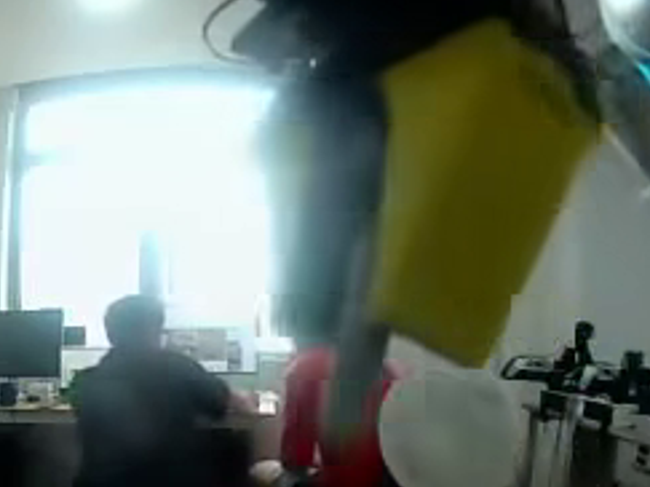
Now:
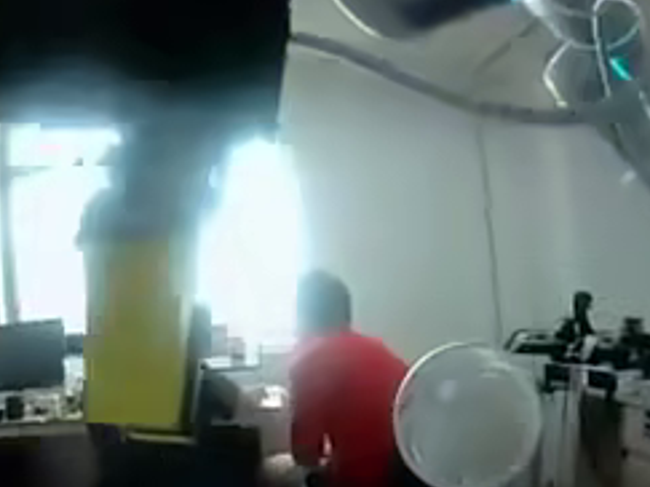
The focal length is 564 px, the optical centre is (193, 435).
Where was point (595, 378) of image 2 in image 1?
[590, 409]
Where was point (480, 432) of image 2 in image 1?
[470, 453]
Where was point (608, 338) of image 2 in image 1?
[607, 370]
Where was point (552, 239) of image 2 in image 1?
[558, 269]
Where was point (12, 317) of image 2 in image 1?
[12, 303]
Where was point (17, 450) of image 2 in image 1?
[6, 436]
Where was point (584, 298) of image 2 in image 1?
[586, 328]
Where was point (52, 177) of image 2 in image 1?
[62, 169]
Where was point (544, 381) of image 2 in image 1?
[539, 408]
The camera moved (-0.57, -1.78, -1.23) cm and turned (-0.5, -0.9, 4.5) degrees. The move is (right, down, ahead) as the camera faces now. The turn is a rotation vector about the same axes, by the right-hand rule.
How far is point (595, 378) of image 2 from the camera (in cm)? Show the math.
In image 1: (590, 409)
Lens distortion: too large to triangulate
Depth by eye ≈ 177.9 cm
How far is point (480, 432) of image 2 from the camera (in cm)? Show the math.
In image 1: (470, 453)
Lens distortion: too large to triangulate
Depth by eye ≈ 113.8 cm
